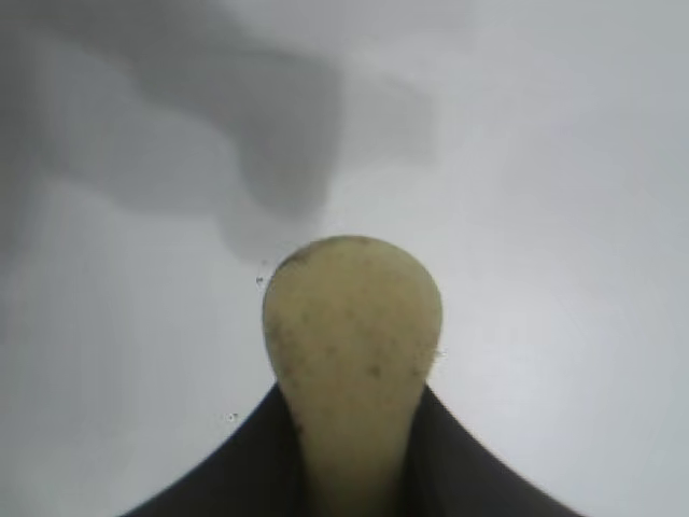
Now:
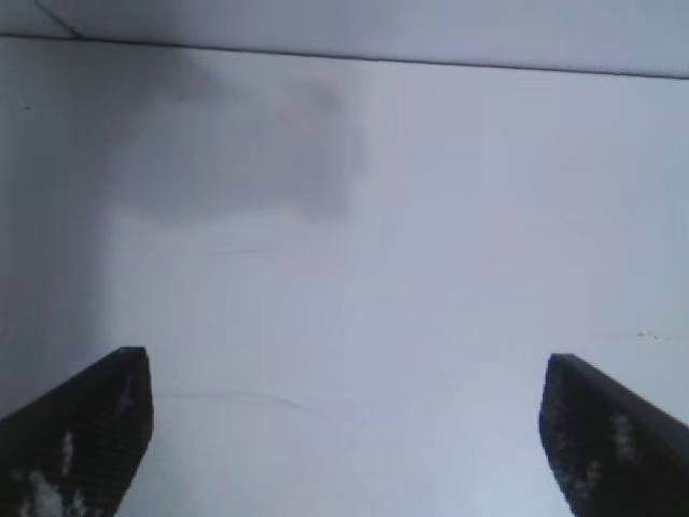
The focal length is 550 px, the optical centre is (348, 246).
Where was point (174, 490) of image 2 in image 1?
[221, 184]
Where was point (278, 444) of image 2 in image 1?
[359, 141]
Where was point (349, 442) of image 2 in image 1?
[450, 149]
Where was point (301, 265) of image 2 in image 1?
out of view
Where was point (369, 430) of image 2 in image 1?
[479, 136]
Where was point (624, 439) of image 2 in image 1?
on the gripper
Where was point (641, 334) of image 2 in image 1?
out of view
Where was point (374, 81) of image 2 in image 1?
out of view
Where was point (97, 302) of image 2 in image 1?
out of view
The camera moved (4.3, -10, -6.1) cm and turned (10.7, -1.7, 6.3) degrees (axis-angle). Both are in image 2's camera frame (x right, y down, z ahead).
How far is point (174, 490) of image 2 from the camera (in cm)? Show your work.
Same point in image 1: (221, 184)
Lens distortion: small
Without the rotation = (221, 184) rotated by (-10.7, 1.7, -6.3) degrees = (238, 300)
Shift in y = 300 - 490 = -190 px
Pixels from centre = 300 - 246 = 54 px
Depth = (focal length × move down - pixels from centre × move ahead) / shift = (550 × (-10) - 54 × (-6.1)) / (-190) = (-5500 - (-329.4)) / (-190) = -5170.6 / (-190) = 27.2 cm
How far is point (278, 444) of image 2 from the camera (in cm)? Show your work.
Same point in image 1: (359, 141)
Lens distortion: small
Without the rotation = (359, 141) rotated by (-10.7, 1.7, -6.3) degrees = (369, 243)
Shift in y = 243 - 444 = -201 px
Pixels from centre = 243 - 246 = -3 px
Depth = (focal length × move down - pixels from centre × move ahead) / shift = (550 × (-10) - (-3) × (-6.1)) / (-201) = (-5500 - 18.3) / (-201) = -5518.3 / (-201) = 27.5 cm
